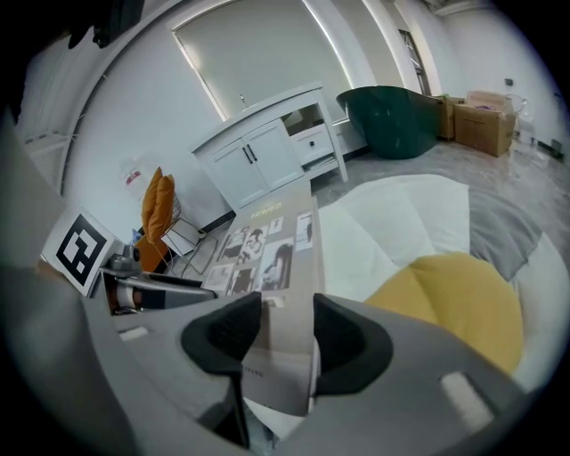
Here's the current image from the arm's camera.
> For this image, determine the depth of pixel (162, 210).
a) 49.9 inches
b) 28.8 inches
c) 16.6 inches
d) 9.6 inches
b) 28.8 inches
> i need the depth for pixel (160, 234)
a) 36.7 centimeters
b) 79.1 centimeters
b) 79.1 centimeters
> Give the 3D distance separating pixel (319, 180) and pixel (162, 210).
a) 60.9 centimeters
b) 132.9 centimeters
b) 132.9 centimeters
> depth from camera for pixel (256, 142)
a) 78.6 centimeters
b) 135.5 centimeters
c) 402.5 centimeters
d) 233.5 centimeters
a) 78.6 centimeters
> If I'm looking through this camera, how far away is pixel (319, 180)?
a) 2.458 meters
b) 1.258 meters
b) 1.258 meters
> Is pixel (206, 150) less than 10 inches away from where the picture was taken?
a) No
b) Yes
a) No
